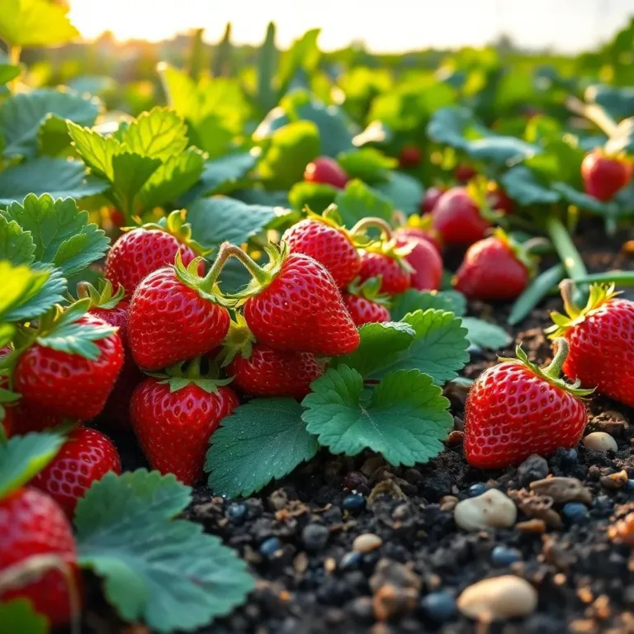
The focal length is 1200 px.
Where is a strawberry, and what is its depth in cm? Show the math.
Location: (295, 303)
Endpoints: (222, 245), (352, 351)
Size in the image = √((352 − 222)² + (351 − 245)²) = 168 px
Real size ≈ 5.1 cm
Depth = focal length × real size ÷ size in the image = 1200 × 5.1 ÷ 168 = 36.4 cm
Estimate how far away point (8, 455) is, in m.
0.315
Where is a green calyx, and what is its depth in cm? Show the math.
Location: (551, 369)
Endpoints: (515, 350), (593, 390)
Size in the image = √((593 − 515)² + (390 − 350)²) = 88 px
Real size ≈ 2.8 cm
Depth = focal length × real size ÷ size in the image = 1200 × 2.8 ÷ 88 = 38.2 cm
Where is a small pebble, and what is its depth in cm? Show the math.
Location: (499, 598)
Endpoints: (457, 603), (537, 594)
Size in the image = √((537 − 457)² + (603 − 594)²) = 81 px
Real size ≈ 2.1 cm
Depth = focal length × real size ÷ size in the image = 1200 × 2.1 ÷ 81 = 31.1 cm
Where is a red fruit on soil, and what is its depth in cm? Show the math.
Location: (521, 413)
Endpoints: (465, 442), (577, 385)
Size in the image = √((577 − 465)² + (442 − 385)²) = 126 px
Real size ≈ 4.0 cm
Depth = focal length × real size ÷ size in the image = 1200 × 4.0 ÷ 126 = 38.1 cm
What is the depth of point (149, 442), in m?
0.374
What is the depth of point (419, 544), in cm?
34.4
